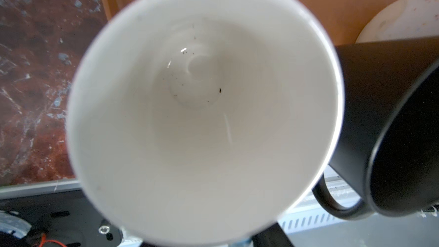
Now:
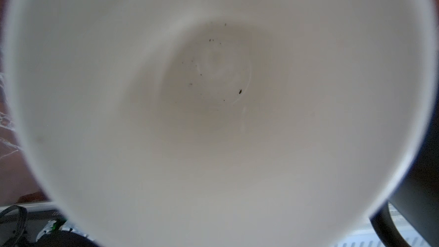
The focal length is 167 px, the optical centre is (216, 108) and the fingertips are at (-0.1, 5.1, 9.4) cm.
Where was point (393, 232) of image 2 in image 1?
[327, 195]
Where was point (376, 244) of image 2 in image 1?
[314, 218]
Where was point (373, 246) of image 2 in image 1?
[311, 220]
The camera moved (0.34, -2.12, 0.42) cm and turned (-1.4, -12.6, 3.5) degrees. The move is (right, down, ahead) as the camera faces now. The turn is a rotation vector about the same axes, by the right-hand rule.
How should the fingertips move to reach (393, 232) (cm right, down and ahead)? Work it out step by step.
Same point in image 1: (327, 195)
Lens distortion: small
Corrected for the turn = (327, 195) rotated by (1.4, 12.6, -3.5) degrees = (395, 198)
Disparity in y = 198 − 232 = -34 px
Pixels from centre = 198 − 108 = 90 px
Depth = (focal length × move down − pixels from centre × move ahead) ÷ disparity = (167 × (-2.12) − 90 × 0.42) ÷ (-34) = (-354.04 − 37.8) ÷ (-34) = -391.84 ÷ (-34) = 11.5 cm
Right of the camera ≈ 12.2 cm
Down from the camera ≈ 8.0 cm
Offset = (right, down, depth) − fingertips = (12.2, 8.0, 11.5) − (-0.1, 5.1, 9.4) = (12.3, 2.9, 2.1) cm
Between the fingers? no
